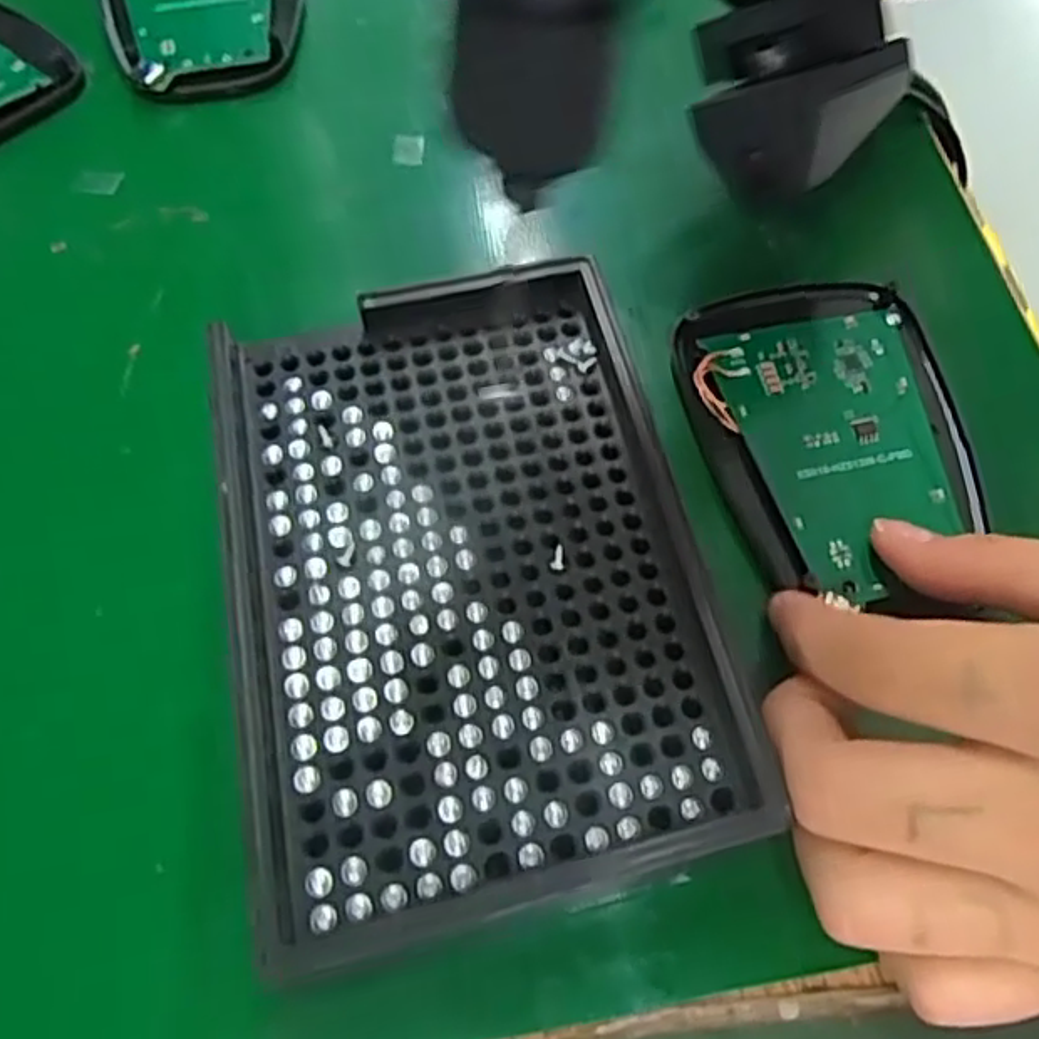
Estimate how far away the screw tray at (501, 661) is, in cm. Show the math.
Endpoints: (370, 293), (506, 915)
Real size ≈ 13.4 cm
Size in the image = sqrt((506 - 370)^2 + (915 - 293)^2) = 637 px
Focal length ≈ 940 px
Distance = focal length * real size / size in the image = 940 * 13.4 / 637 = 19.8 cm
